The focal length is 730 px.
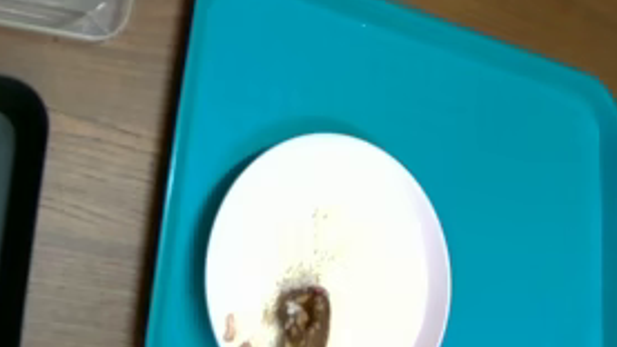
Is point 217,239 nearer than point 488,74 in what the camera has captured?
Yes

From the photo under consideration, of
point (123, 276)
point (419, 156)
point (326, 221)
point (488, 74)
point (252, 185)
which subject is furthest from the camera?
point (488, 74)

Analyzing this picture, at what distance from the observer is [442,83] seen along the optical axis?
570 mm

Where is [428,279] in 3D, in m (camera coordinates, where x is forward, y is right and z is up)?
(0.517, 0.082, -0.073)

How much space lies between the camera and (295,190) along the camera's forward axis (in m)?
0.48

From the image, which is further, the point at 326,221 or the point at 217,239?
the point at 326,221

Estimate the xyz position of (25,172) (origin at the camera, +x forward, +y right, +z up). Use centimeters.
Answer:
(39.1, -15.8, 0.1)

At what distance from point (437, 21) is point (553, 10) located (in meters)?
0.16

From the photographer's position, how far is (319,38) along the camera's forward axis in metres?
0.52

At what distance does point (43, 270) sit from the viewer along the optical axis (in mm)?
397

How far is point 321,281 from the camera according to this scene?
0.48m

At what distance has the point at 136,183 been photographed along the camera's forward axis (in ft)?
1.42

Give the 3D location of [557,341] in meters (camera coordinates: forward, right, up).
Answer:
(0.597, 0.195, -0.131)

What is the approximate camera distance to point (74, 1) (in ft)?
1.30

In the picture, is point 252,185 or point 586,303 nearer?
point 252,185

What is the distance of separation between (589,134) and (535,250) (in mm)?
127

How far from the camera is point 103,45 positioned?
1.418 ft

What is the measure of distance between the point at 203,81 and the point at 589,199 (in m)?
0.36

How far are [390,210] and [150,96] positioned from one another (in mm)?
184

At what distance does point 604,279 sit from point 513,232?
108 millimetres

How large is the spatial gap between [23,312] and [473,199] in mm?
343

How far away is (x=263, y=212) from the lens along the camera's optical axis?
46.5 cm

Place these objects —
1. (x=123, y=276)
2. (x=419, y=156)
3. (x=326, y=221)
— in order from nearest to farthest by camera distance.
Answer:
(x=123, y=276), (x=326, y=221), (x=419, y=156)
